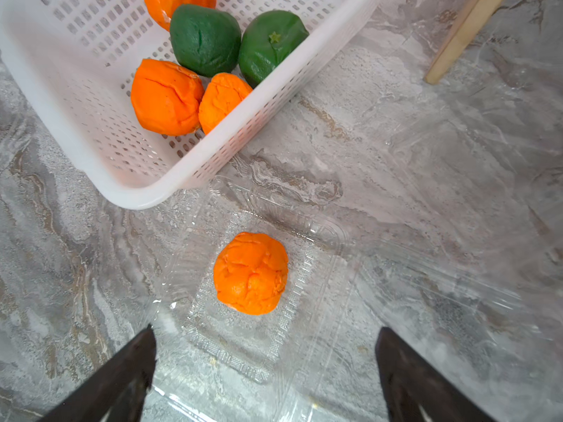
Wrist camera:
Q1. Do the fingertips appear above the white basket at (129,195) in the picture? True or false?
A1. false

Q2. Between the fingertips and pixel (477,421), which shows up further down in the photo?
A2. pixel (477,421)

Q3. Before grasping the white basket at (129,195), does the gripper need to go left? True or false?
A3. true

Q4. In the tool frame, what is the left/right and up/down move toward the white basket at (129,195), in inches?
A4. 3.6 to the left / 0.9 up

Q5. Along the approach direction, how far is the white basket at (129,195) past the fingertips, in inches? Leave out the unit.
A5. 3.4

